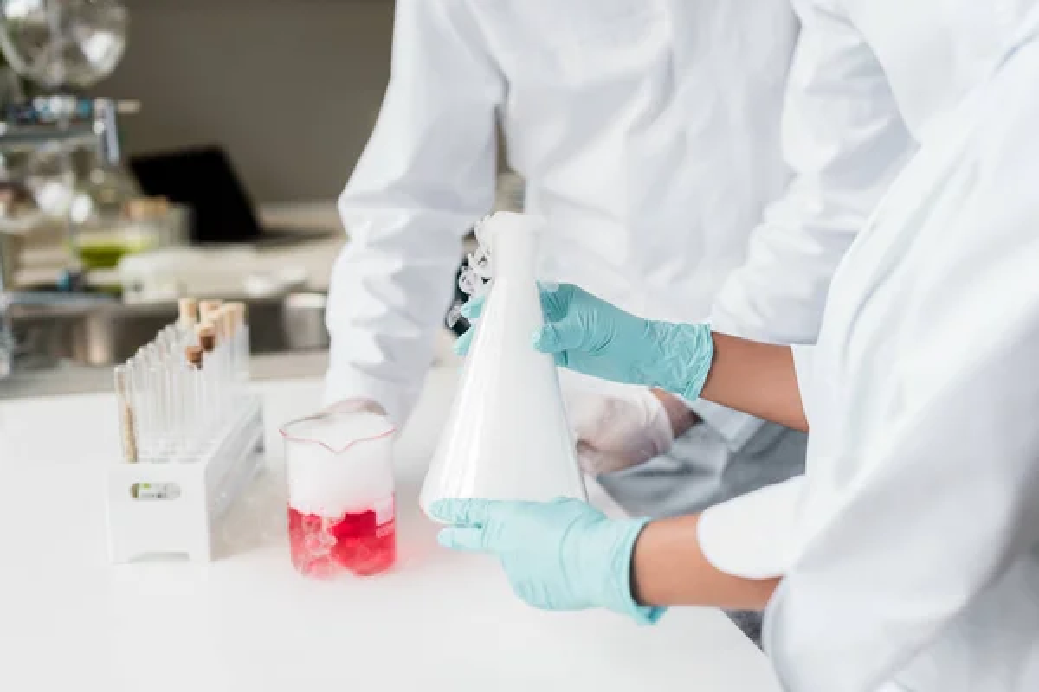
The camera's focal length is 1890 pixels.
Side to side, the width of the glass beaker at pixel (x=342, y=493) is about 0.08 metres.
Judging from the image, the glass beaker at pixel (x=342, y=493) is about 0.12 metres long.
Based on the photo, the length of the conical flask is estimated at 0.21 metres.
The glass beaker at pixel (x=342, y=493) lies at a distance from the conical flask at pixel (x=506, y=393) of about 0.16 metres.
